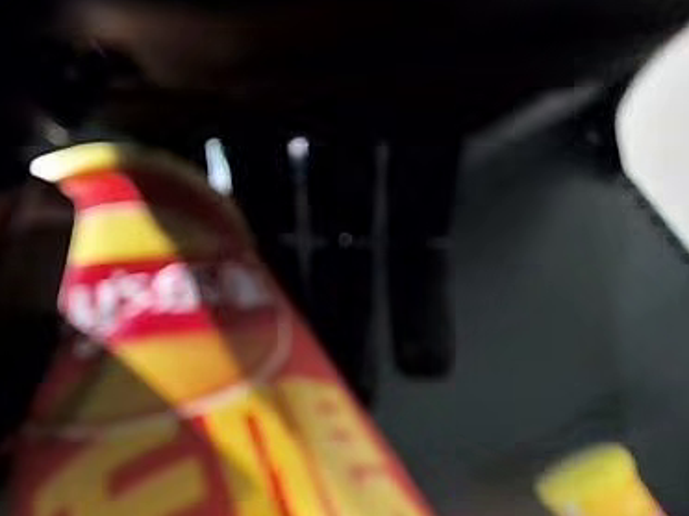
Distance of point (482,485) from the lens? Use inches. Answer in JSON.
Answer: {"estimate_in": 20.2}
Next, the distance between point (580,187) and point (495,463). Use inches. Answer in JSON.
Answer: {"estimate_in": 11.3}
Of point (278,361) and point (580,187), which has the smaller depth? Answer in JSON.
Answer: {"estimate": "point (278,361)"}
quick q: point (426,437) under 50 in from the cam? Answer in JSON.
Answer: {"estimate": true}
Which is further into the scene, point (158,226) or point (495,463)? Answer in JSON.
Answer: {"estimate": "point (495,463)"}
So how far is point (482,485) from point (426,437)? Use inches. Answer in JSON.
Answer: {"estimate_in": 2.5}
camera to point (49,442) distance pls
Use inches. Answer in JSON.
Answer: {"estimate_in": 2.6}
